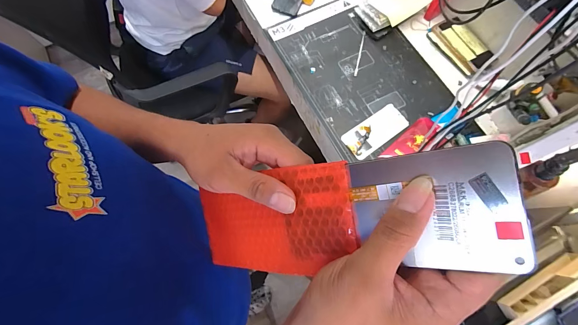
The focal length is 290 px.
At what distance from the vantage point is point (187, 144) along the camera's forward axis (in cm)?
26.4

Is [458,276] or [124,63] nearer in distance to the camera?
[458,276]

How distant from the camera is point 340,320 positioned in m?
0.171

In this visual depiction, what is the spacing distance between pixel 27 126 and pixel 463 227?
0.908 feet

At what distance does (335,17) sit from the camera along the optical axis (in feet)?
2.707

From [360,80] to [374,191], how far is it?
61.8cm

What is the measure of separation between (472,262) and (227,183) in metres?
0.173

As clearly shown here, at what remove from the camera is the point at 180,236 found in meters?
0.274

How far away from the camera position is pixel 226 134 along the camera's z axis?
0.252m

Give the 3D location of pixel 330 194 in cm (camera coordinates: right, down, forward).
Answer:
(3.0, 2.3, 21.3)

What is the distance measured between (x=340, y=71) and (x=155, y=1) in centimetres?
52.6

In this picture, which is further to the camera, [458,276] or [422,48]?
[422,48]

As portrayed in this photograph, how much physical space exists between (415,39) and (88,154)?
830 mm

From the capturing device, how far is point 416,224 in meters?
0.162

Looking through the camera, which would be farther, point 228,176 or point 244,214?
point 244,214

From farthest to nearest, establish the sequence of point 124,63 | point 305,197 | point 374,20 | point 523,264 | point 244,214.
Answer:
point 124,63 > point 374,20 > point 244,214 > point 305,197 > point 523,264

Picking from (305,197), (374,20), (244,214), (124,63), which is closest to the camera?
(305,197)

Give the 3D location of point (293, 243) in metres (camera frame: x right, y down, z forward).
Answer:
(0.004, 0.066, 0.237)

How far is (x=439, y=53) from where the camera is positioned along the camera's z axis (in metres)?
0.766

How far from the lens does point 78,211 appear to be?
0.185 metres

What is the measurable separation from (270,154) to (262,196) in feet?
0.116

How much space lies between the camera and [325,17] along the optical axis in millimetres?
831

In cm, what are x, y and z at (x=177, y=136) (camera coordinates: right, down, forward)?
(-10.6, -2.5, 27.6)
